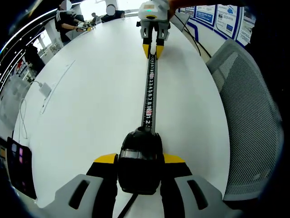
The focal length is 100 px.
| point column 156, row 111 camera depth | 20 cm |
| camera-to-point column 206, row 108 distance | 20 cm |
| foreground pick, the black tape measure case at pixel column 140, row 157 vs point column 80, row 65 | the black tape measure case at pixel column 140, row 157 |
